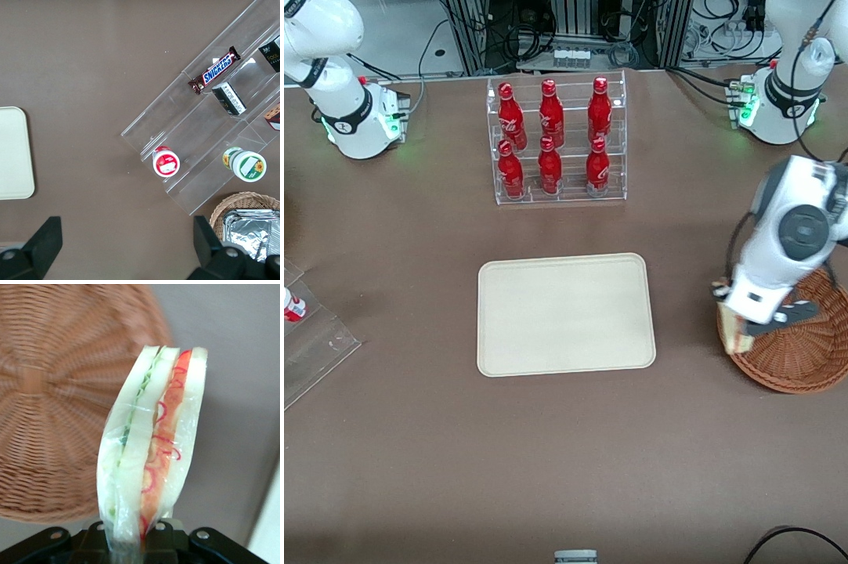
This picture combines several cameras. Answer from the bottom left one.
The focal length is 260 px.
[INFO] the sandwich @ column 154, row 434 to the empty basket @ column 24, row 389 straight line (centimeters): 20.7
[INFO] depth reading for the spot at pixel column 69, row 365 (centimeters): 26.9
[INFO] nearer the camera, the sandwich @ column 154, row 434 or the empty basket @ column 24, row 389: sandwich
